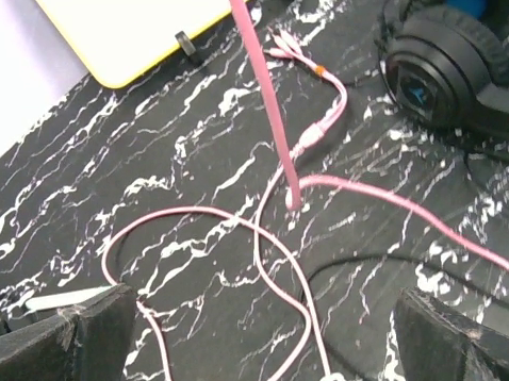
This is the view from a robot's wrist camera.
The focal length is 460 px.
**Question:** If the black-and-blue headphones were knocked straight sideways toward the farther of the photo's left and right edges, which edge would it head for, left or right?
**Answer:** left

**Question:** To look directly at the ear cup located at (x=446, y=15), should a person sharing the camera's viewpoint turn left or right?
**Answer:** right

